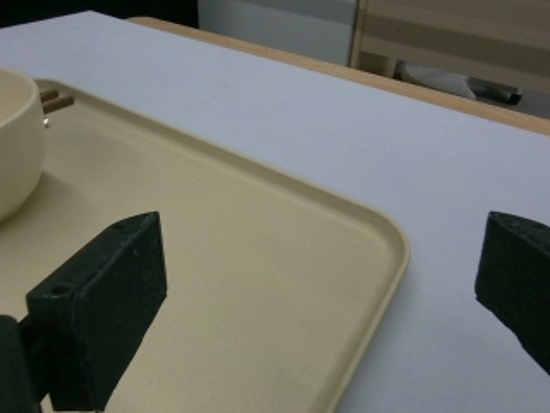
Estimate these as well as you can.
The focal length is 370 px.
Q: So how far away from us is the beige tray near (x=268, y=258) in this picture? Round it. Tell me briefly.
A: From where the picture was taken, the beige tray near (x=268, y=258) is about 21 cm away.
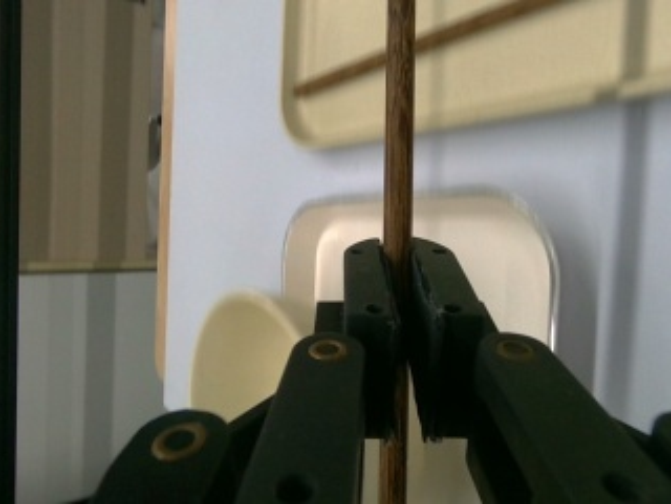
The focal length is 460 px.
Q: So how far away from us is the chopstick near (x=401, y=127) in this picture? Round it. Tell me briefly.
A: From where the picture was taken, the chopstick near (x=401, y=127) is about 9 cm away.
